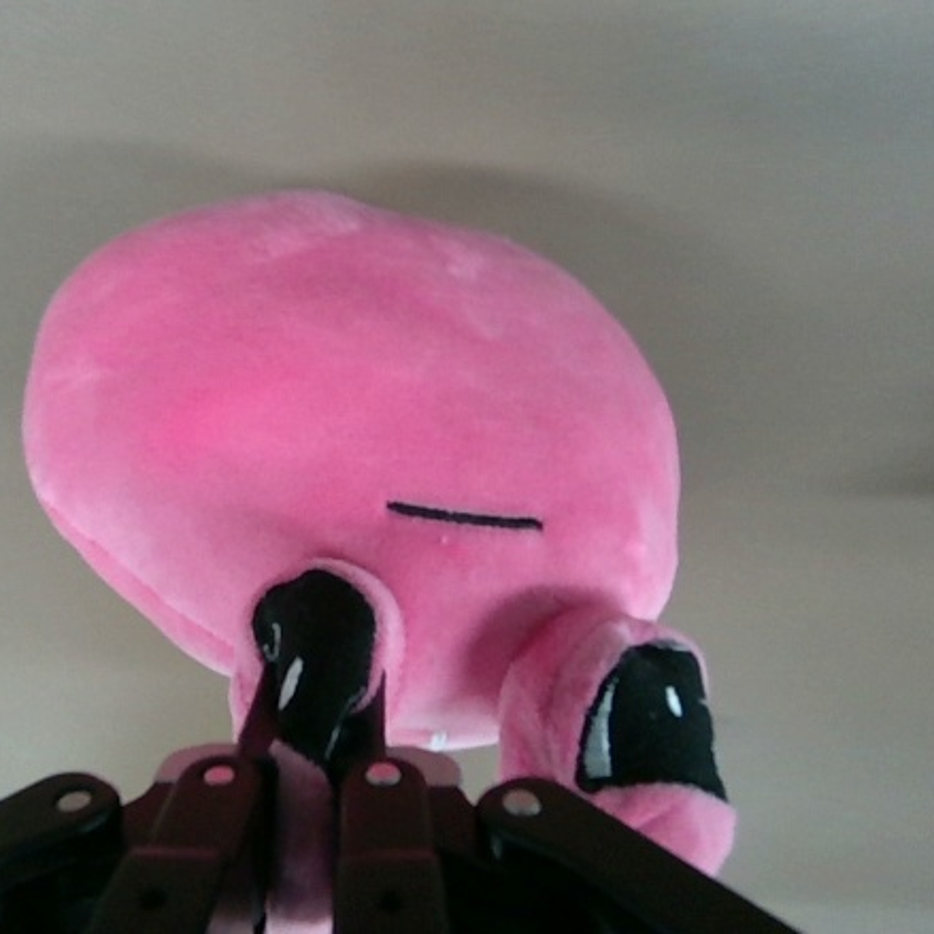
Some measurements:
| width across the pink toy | 16.0 centimetres |
